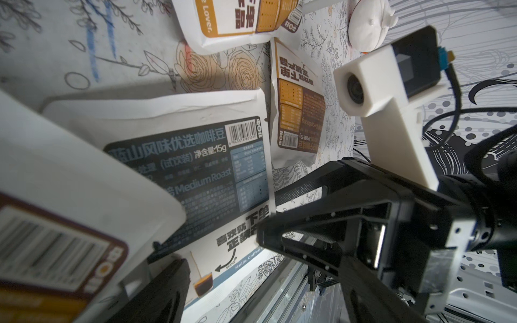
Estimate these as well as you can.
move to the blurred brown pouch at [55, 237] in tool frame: 2 inches left; 2 inches up; 1 inch back.
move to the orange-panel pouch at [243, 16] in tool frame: 0 inches left; 4 inches up; 3 inches forward.
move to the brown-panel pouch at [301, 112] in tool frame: 1 inch right; 2 inches up; 4 inches forward.
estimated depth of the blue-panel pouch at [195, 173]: 4 inches.
